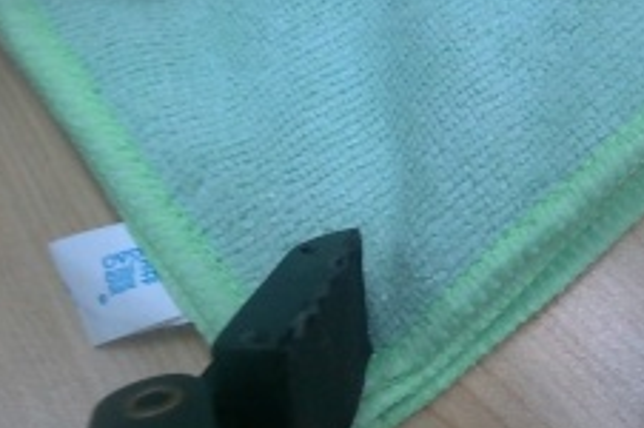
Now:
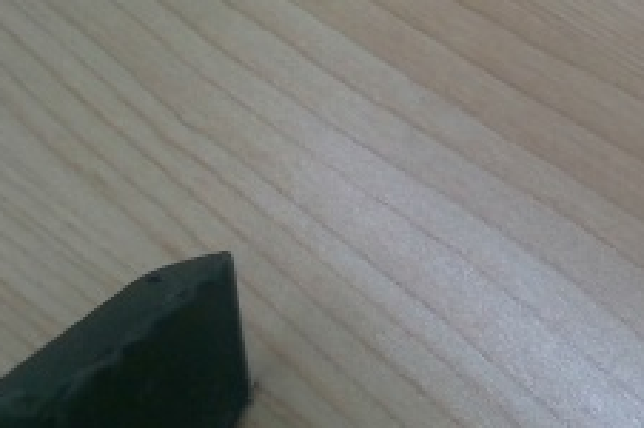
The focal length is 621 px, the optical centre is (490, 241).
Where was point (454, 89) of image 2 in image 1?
out of view
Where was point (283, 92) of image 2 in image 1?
out of view
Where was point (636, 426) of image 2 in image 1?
out of view
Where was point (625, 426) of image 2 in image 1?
out of view
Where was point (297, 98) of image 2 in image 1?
out of view
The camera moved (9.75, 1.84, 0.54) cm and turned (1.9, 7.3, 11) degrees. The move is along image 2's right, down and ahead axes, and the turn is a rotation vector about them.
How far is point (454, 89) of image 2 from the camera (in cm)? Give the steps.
Same point in image 1: out of view, so can't triangulate
Depth ≈ 12.1 cm
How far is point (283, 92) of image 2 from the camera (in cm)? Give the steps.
Same point in image 1: out of view, so can't triangulate
Depth ≈ 12.1 cm
